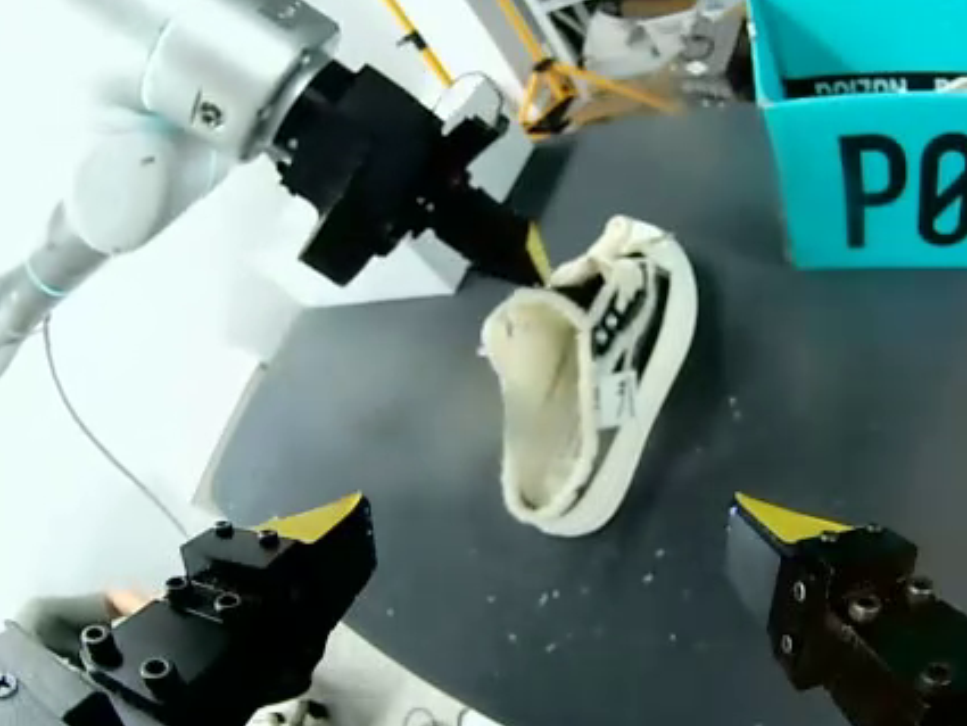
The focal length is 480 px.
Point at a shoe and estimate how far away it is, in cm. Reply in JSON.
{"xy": [583, 349], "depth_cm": 29.1}
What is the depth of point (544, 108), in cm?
225.3
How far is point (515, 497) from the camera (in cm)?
30.7
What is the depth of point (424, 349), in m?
0.527
